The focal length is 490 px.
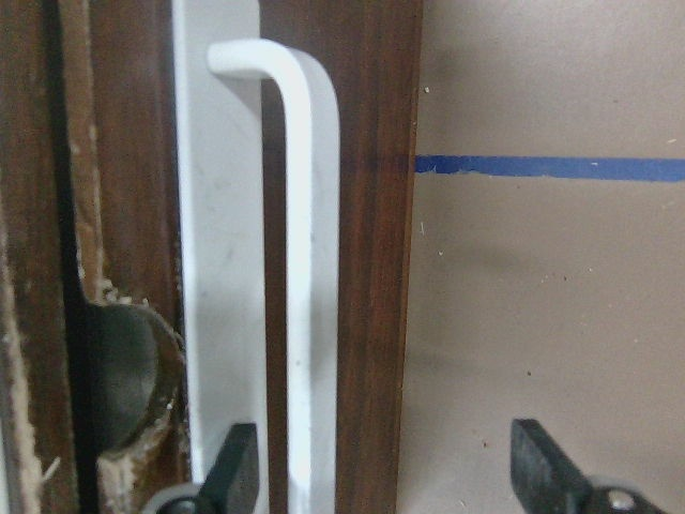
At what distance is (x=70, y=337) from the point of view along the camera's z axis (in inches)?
4.62

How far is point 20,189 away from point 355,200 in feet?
0.45

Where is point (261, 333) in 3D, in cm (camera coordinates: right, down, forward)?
(-2.6, 2.4, 15.0)

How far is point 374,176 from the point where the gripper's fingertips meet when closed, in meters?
0.12

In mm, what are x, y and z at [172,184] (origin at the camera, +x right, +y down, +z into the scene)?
(-44, -17, 123)

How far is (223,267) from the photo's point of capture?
13.5 cm

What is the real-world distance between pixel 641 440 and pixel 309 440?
18.7 centimetres

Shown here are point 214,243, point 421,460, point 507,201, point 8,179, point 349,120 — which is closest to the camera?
point 8,179

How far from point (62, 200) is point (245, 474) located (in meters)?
0.08

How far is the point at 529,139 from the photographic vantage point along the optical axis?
9.51 inches

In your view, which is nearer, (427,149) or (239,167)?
(239,167)

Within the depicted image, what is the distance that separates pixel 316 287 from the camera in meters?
0.12

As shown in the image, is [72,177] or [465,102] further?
[465,102]

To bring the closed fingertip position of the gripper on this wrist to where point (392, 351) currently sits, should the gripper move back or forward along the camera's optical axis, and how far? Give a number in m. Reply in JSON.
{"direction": "forward", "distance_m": 0.118}

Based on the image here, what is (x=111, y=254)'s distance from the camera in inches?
4.44

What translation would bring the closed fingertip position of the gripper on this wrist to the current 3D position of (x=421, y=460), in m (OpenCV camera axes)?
(0.033, 0.064, 0.138)

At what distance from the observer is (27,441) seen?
0.11 meters

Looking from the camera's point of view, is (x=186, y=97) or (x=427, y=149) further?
(x=427, y=149)

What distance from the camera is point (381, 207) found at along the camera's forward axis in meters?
0.24

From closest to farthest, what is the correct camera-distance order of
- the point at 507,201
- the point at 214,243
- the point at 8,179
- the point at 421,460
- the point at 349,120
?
the point at 8,179
the point at 214,243
the point at 349,120
the point at 507,201
the point at 421,460

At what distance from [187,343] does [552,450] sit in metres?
0.10

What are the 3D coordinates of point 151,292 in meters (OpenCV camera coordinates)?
(-0.049, 0.010, 0.122)

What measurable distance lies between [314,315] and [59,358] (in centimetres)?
6.0

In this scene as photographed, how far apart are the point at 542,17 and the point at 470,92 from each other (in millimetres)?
46

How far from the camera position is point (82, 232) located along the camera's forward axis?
112mm

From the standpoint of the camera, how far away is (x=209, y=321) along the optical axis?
13.3cm

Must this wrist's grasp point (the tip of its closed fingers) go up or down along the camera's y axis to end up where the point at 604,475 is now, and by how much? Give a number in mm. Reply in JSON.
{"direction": "down", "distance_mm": 49}
